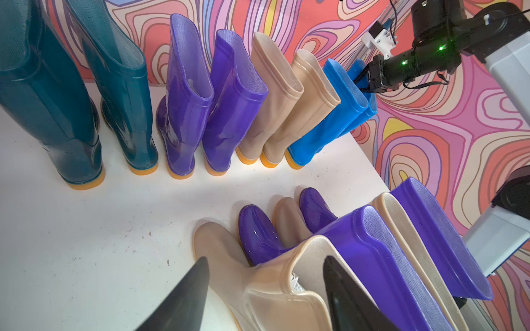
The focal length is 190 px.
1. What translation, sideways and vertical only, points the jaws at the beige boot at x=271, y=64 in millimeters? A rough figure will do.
right: 11 mm; up: 84 mm
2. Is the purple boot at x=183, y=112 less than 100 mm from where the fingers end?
no
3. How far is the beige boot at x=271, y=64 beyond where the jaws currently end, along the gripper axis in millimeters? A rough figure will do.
~317 mm
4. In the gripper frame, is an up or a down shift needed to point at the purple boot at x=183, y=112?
up
